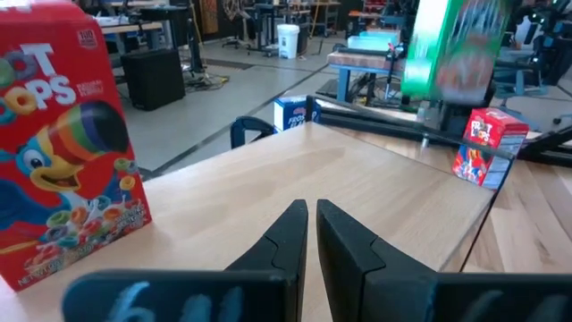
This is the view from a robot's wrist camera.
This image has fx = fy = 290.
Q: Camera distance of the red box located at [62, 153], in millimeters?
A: 135 millimeters
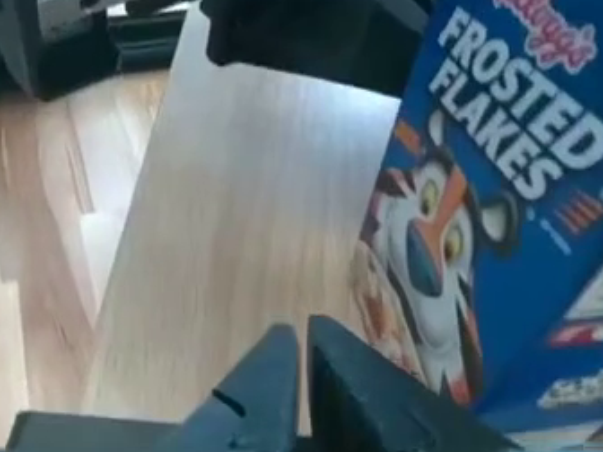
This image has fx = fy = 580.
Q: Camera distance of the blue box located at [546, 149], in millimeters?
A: 98 millimeters
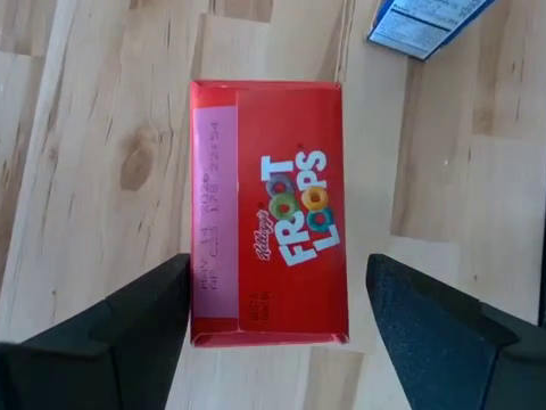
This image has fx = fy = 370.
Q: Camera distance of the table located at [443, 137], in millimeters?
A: 228 millimeters
